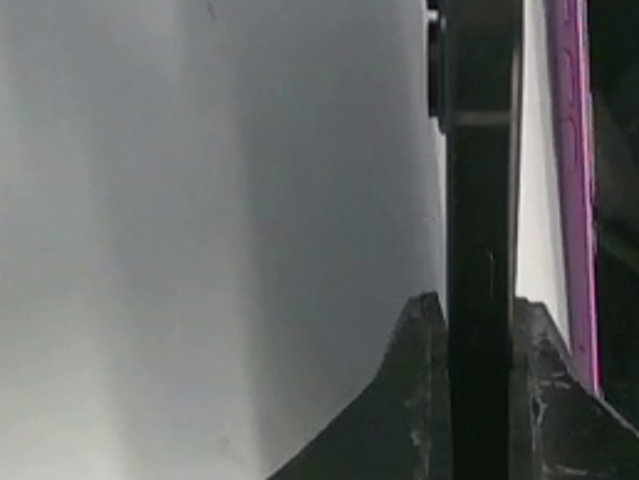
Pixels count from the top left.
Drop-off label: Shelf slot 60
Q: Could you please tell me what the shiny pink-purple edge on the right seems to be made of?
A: Smooth metal or plastic
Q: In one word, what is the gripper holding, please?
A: Phone
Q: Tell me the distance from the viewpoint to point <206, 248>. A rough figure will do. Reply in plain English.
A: The depth is 7 inches.
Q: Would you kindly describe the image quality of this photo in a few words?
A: Slightly blurry and grainy
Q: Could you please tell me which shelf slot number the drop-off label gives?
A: The label gives shelf slot 60.
